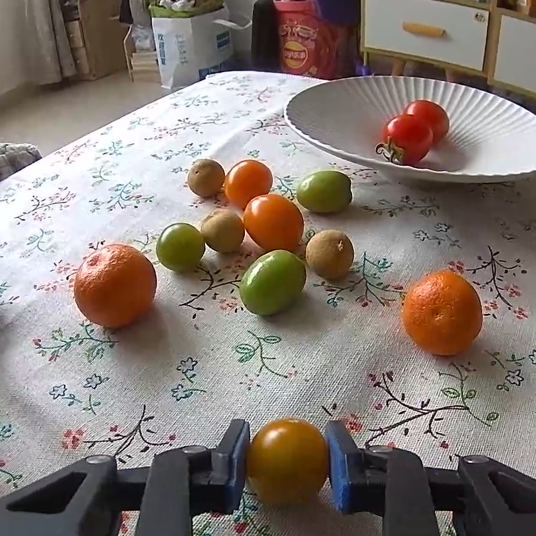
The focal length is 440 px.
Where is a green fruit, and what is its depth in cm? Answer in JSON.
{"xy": [275, 279], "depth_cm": 19.7}
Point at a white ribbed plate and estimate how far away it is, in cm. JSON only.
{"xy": [496, 139], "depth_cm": 29.2}
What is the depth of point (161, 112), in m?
0.421
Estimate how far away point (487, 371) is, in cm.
18.3
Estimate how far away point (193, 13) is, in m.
1.234
